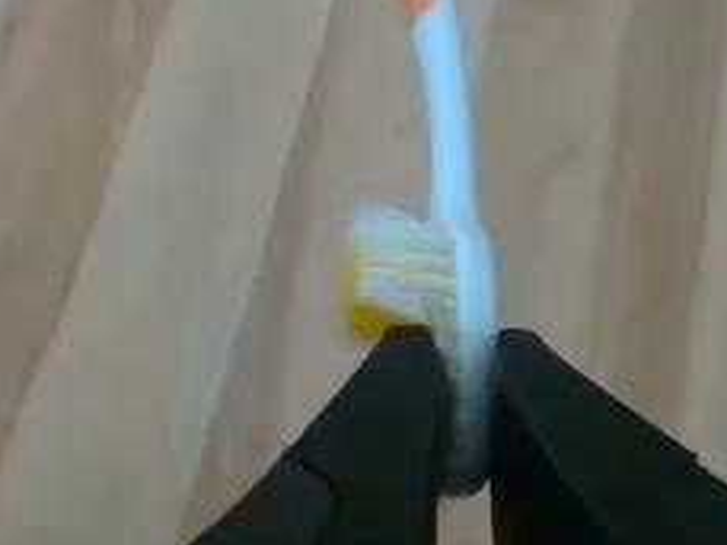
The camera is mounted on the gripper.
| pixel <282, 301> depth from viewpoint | 277 mm |
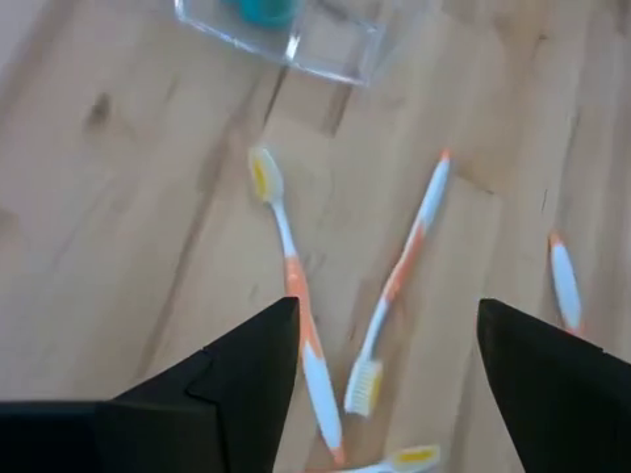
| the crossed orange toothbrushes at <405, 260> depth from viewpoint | 270 mm |
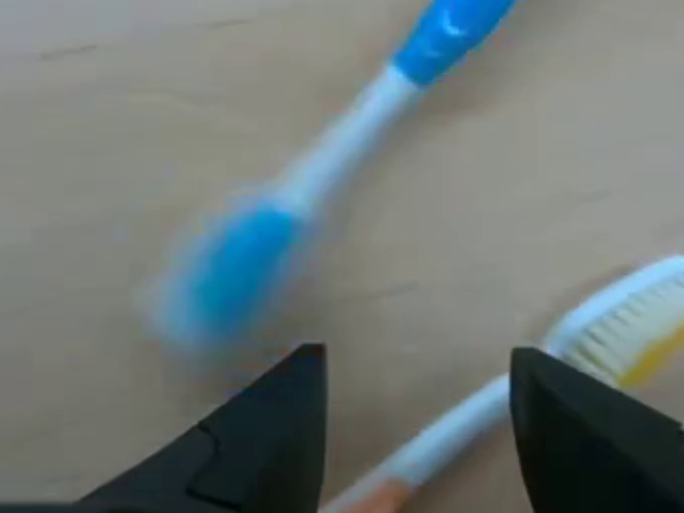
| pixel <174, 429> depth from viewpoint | 114 mm |
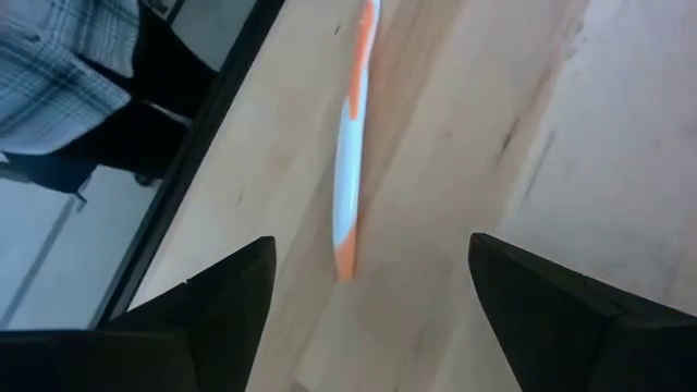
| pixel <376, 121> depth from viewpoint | 143 mm |
